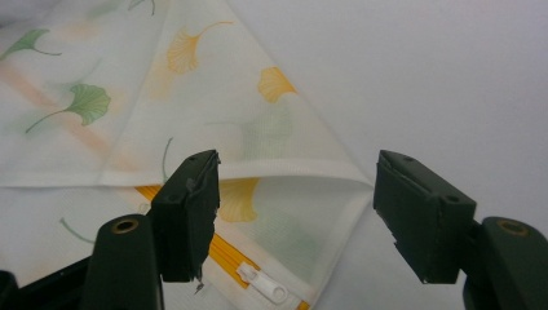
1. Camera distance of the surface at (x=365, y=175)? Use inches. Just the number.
6.5
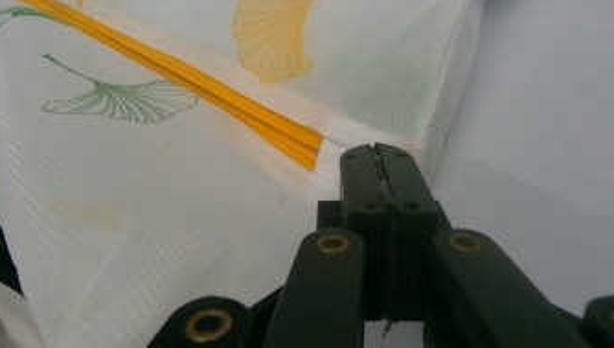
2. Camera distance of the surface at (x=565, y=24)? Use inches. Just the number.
4.2
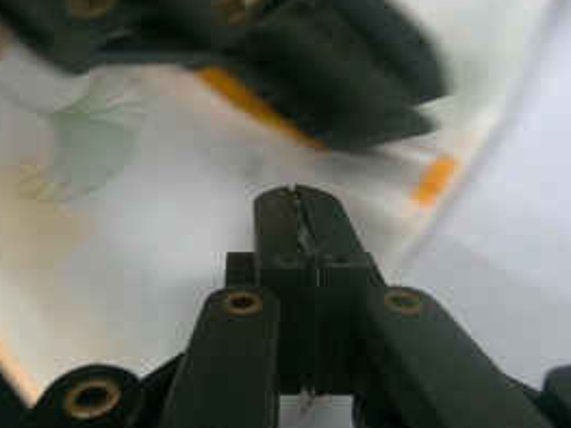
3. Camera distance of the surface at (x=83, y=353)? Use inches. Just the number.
4.7
